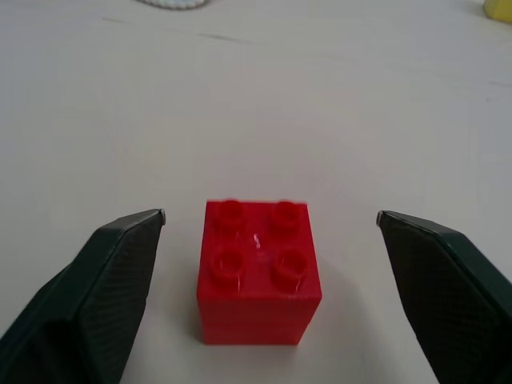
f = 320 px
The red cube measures 3 centimeters across.
